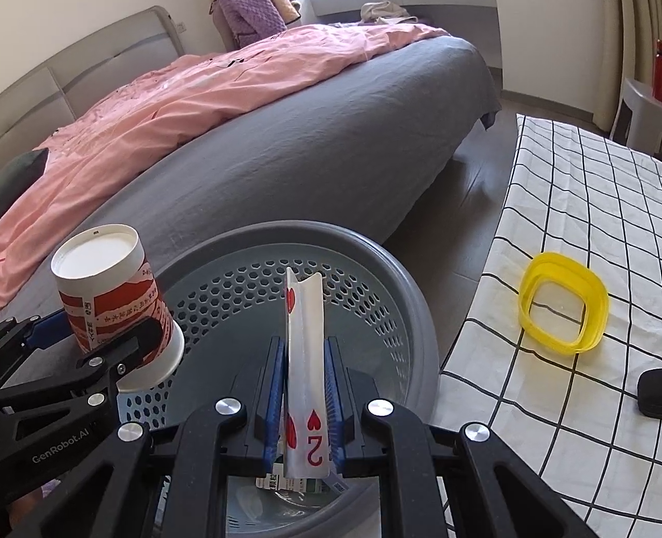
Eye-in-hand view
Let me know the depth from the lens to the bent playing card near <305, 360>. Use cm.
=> about 11.3 cm
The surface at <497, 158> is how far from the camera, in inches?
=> about 44.6 in
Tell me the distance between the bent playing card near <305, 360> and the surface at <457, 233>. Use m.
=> about 0.899 m
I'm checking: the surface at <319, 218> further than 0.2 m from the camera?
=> yes
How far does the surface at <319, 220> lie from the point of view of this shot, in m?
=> about 0.442 m
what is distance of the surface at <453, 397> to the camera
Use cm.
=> about 16.2 cm
